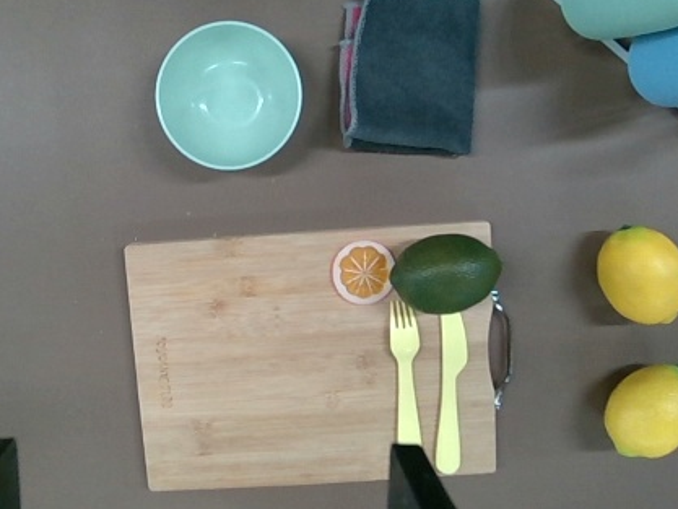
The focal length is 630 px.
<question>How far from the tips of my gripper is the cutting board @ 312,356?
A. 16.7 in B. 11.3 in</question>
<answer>A.</answer>
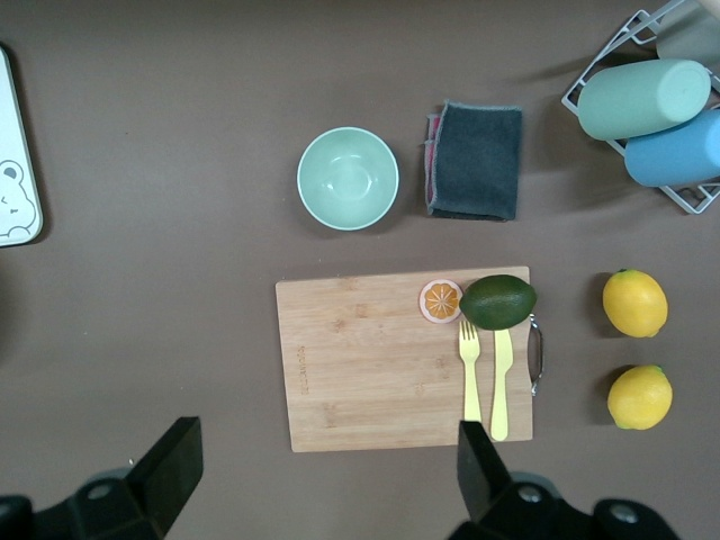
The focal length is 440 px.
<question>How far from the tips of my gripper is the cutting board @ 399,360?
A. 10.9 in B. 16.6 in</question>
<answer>B.</answer>
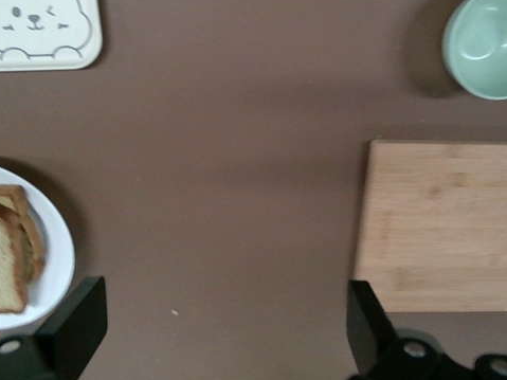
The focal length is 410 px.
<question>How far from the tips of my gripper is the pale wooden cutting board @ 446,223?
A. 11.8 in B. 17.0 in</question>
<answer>B.</answer>
